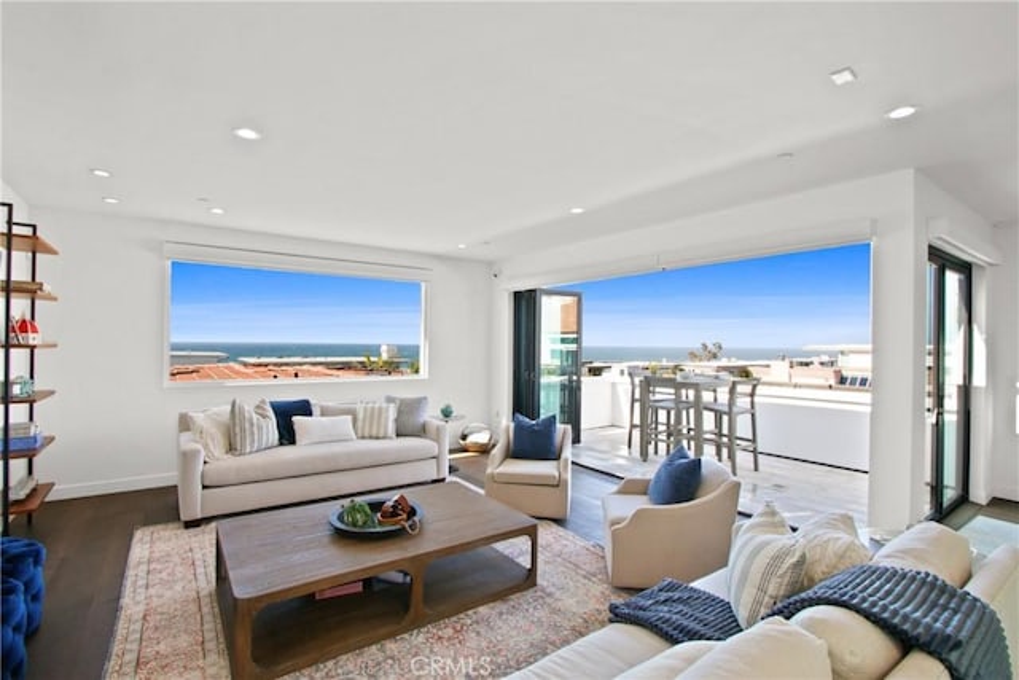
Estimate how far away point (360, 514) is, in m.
2.789
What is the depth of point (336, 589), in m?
2.639
